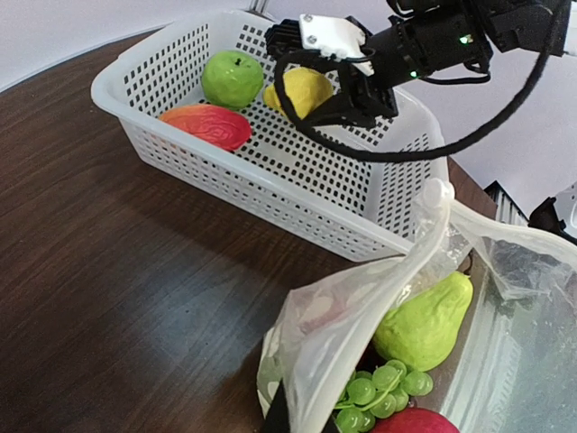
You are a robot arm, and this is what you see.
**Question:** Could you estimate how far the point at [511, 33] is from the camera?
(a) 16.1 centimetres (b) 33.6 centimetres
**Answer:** (a)

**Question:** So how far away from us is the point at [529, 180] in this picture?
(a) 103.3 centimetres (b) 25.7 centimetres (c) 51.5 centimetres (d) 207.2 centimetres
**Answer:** (c)

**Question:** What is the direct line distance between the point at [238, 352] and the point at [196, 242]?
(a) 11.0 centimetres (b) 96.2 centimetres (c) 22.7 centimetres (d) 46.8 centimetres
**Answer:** (a)

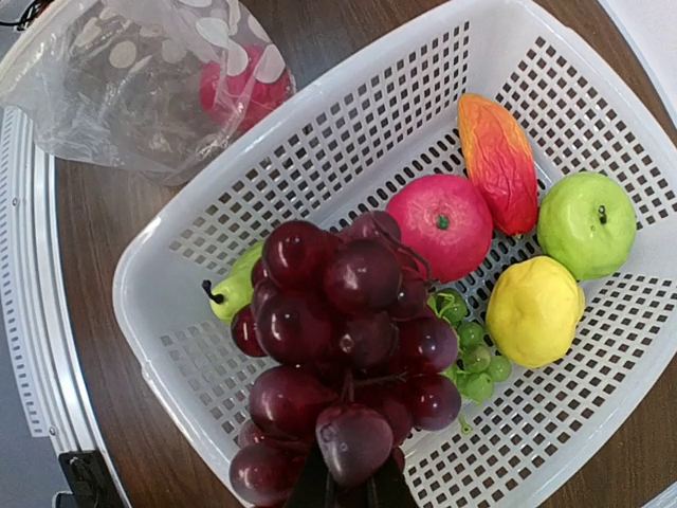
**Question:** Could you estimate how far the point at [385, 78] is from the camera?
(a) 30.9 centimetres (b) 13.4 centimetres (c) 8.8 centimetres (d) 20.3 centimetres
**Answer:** (d)

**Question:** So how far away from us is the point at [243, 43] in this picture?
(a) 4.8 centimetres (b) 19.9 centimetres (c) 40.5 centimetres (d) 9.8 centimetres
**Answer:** (b)

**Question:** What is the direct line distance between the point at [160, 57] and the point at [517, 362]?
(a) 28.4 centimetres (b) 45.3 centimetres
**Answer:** (a)

